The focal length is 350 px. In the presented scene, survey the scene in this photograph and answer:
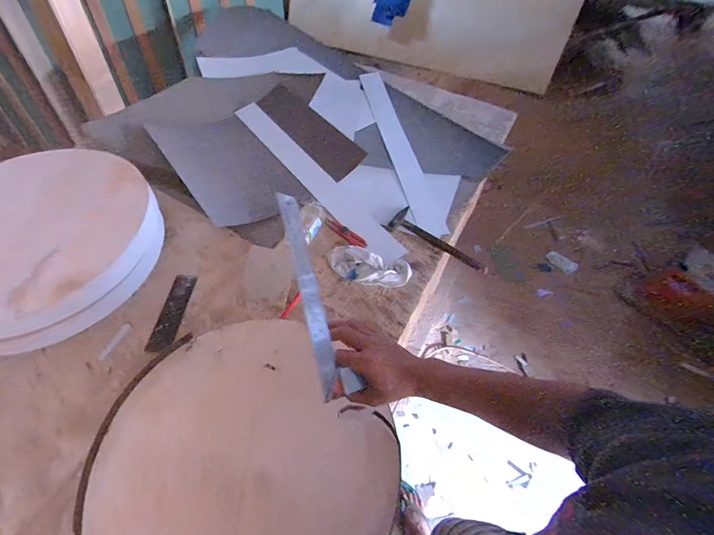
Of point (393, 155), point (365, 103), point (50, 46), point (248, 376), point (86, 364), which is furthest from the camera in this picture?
point (50, 46)

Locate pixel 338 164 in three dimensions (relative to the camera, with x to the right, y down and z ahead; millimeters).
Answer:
(-60, -338, 1155)

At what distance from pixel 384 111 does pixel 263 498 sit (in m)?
1.113

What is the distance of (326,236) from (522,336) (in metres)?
1.060

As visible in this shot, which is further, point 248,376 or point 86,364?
point 86,364

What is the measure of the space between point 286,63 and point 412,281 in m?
1.115

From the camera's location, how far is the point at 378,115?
1183 millimetres

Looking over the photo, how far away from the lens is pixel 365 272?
83.3 cm

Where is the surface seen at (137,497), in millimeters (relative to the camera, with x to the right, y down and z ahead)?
(-338, 355, 541)

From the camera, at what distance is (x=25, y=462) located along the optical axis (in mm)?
627

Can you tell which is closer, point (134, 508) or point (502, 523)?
point (134, 508)

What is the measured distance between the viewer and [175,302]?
0.805 metres

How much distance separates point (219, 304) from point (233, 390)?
0.238 metres

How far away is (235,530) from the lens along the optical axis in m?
0.518

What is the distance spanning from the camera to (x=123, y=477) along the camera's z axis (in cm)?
55.4

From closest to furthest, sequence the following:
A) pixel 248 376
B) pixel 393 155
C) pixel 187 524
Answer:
pixel 187 524 < pixel 248 376 < pixel 393 155

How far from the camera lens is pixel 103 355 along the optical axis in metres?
0.729

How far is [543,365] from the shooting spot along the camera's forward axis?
148.0cm

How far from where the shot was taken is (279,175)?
3.314 ft

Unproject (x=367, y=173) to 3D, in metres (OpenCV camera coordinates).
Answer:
(0.033, -0.303, 1.132)

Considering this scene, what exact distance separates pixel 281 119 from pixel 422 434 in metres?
1.244

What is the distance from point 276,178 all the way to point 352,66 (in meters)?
0.769

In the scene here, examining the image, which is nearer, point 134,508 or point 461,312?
point 134,508
